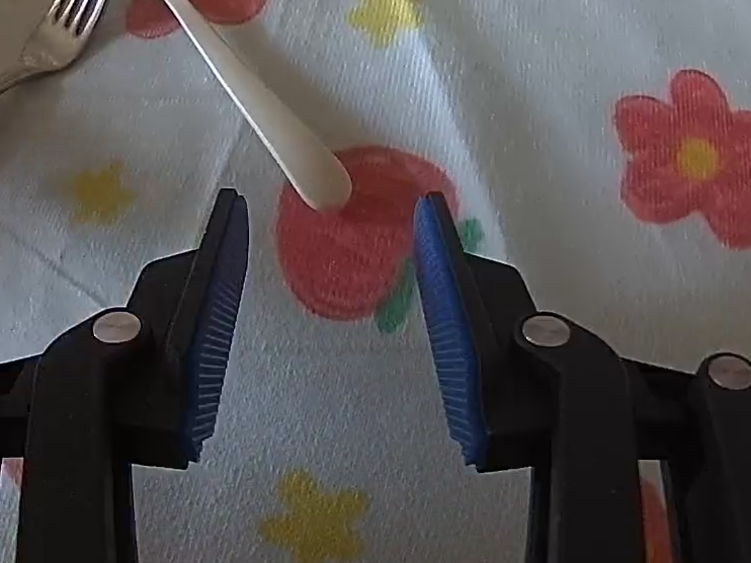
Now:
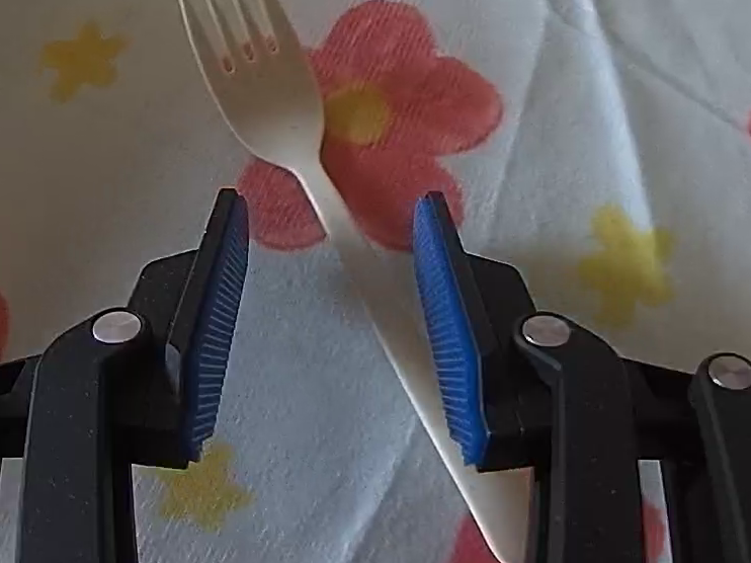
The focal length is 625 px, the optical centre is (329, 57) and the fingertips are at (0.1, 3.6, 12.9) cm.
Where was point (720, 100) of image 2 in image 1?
out of view
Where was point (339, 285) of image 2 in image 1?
[191, 51]
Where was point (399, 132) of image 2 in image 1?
out of view
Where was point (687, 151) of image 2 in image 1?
out of view
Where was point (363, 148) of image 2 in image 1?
out of view
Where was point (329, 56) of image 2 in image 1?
out of view
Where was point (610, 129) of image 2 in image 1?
out of view
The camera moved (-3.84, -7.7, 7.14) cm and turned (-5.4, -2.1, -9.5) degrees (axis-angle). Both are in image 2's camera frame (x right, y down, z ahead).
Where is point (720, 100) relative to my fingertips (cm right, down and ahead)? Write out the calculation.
Match in image 1: out of view, so can't triangulate
Depth by eye ~ 14.5 cm
Right of the camera ~ 10.6 cm
Down from the camera ~ 1.2 cm
From the fingertips = (right, down, depth) - fingertips = (10.6, 1.2, 14.5) - (0.1, 3.6, 12.9) = (10.5, -2.4, 1.6) cm
Between the fingers? no
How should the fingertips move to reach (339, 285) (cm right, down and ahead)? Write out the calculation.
Match in image 1: (191, 51)
Lens distortion: small
With the camera's turn undone = (191, 51) rotated by (5.4, 2.1, 9.5) degrees = (222, -28)
Disparity in y = -28 - 285 = -313 px
Pixels from centre = -28 - 57 = -85 px
Depth = (focal length * move down - pixels from centre * move ahead) / disparity = (625 * (-7.7) - (-85) * 7.14) / (-313) = (-4812.5 - (-606.9)) / (-313) = -4205.6 / (-313) = 13.4 cm
Right of the camera ~ 0.2 cm
Down from the camera ~ 5.1 cm
From the fingertips = (right, down, depth) - fingertips = (0.2, 5.1, 13.4) - (0.1, 3.6, 12.9) = (0.1, 1.5, 0.5) cm
Between the fingers? maybe
